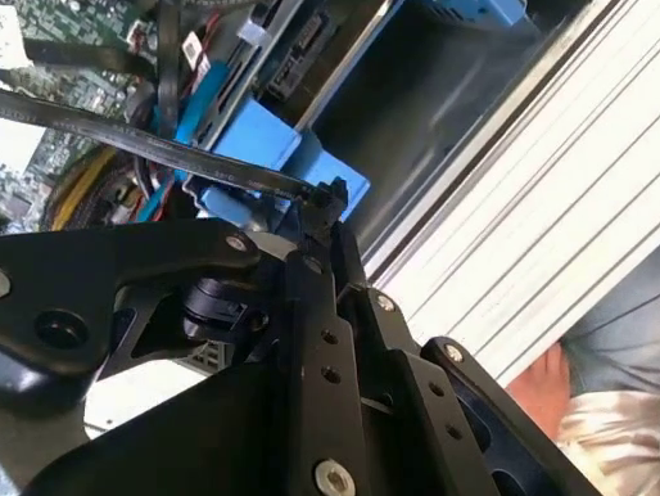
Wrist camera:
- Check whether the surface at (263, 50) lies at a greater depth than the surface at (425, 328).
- no
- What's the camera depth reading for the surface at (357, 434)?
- 7.3 cm
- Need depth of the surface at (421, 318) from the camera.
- 42.2 cm
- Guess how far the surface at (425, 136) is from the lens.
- 20.4 cm
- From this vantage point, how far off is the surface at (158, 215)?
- 21.4 cm
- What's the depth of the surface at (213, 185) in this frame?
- 17.0 cm
